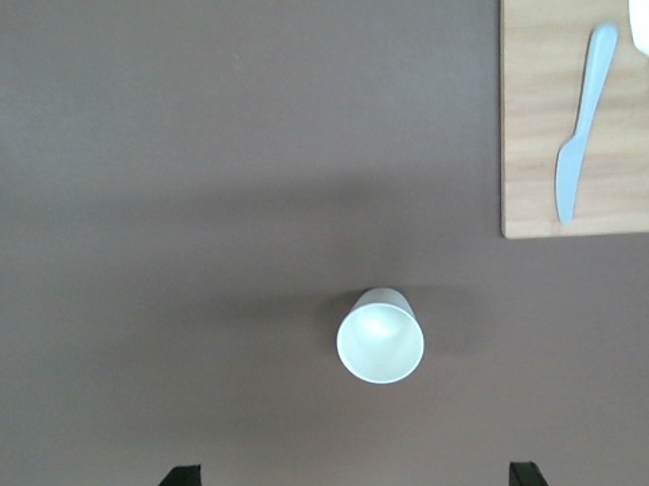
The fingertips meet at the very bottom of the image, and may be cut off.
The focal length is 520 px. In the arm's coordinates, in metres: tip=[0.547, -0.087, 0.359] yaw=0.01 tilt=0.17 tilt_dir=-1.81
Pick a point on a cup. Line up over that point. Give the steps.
Cup: pixel (379, 337)
Where the gripper would land: (390, 240)
Gap right in the image ~ -0.011 m
Gap up in the image ~ -0.091 m
Image right, in the arm's axes = (cos(yaw), sin(yaw)) = (cos(0.01), sin(0.01)) = (1.000, 0.010)
Image up, in the arm's axes = (-sin(yaw), cos(yaw)) = (-0.010, 1.000)
Move = gap right * image right + gap up * image up = -0.011 * (1.000, 0.010) + (-0.091) * (-0.010, 1.000) = (-0.010, -0.091) m
Goal = tip + move = (0.547, -0.087) + (-0.010, -0.091) = (0.537, -0.178) m
Distance to move = sqrt((-0.010)**2 + (-0.091)**2) = 0.092 m
Lined up to begin with (within 0.02 m)? 0.092 >= 0.02, so no
